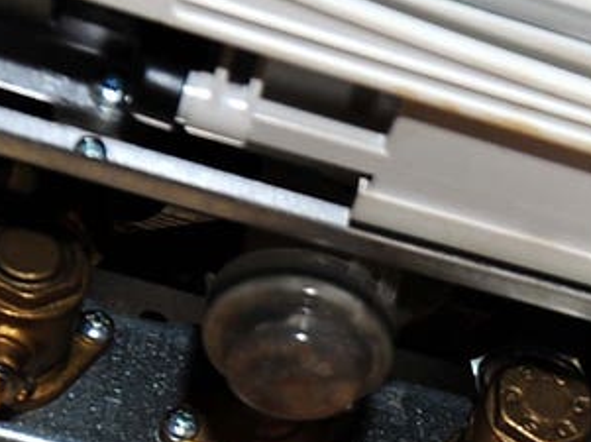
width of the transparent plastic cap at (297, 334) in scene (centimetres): 5.5
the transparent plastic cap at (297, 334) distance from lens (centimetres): 79.2
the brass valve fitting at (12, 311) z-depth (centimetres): 84.9
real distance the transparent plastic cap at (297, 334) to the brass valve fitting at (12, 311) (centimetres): 10.8
